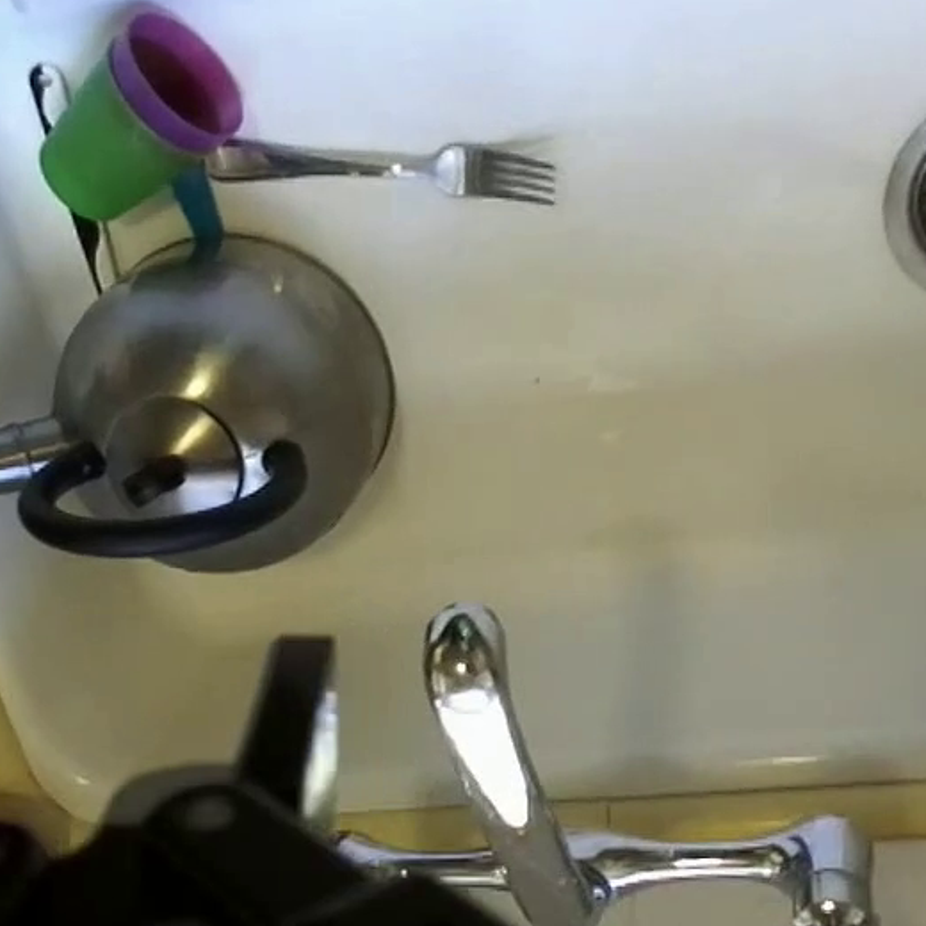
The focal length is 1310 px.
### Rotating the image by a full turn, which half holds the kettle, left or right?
Left

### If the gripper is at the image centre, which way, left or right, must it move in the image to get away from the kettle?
Right

